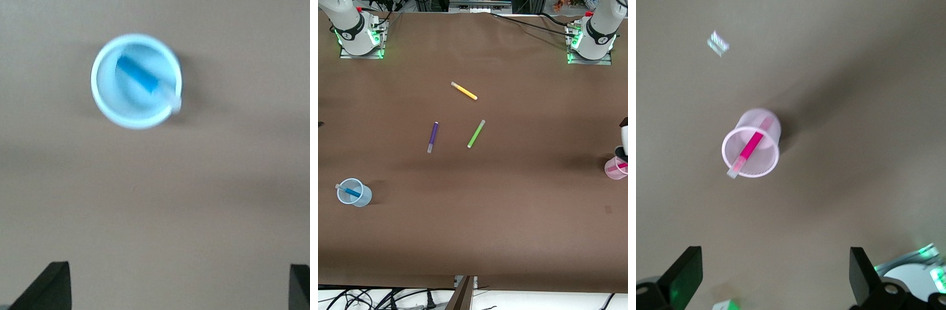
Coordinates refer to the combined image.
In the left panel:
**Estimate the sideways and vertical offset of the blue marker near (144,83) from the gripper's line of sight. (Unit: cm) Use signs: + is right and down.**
(-6.0, -9.2)

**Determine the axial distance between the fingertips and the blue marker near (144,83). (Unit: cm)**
27.5

